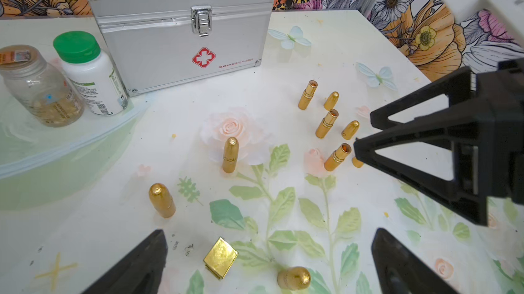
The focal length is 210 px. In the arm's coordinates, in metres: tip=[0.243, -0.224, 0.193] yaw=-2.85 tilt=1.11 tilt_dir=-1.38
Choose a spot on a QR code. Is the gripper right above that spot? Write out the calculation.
QR code: pixel (103, 108)
Spot straight below the gripper: (238, 269)
Error right in the image ≈ -0.211 m
Error up in the image ≈ 0.180 m
Image right, in the arm's axes = (cos(yaw), sin(yaw)) = (cos(-2.85), sin(-2.85)) = (-0.958, -0.287)
Image up, in the arm's axes = (-sin(yaw), cos(yaw)) = (0.287, -0.958)
Move = error right × image right + error up × image up = -0.211 × (-0.958, -0.287) + 0.180 × (0.287, -0.958) = (0.254, -0.112) m
Goal = tip + move = (0.243, -0.224) + (0.254, -0.112) = (0.497, -0.336) m
Length of the move = √(0.254² + (-0.112)²) = 0.278 m
Lined up (within 0.02 m)? 0.278 ≥ 0.02, so no
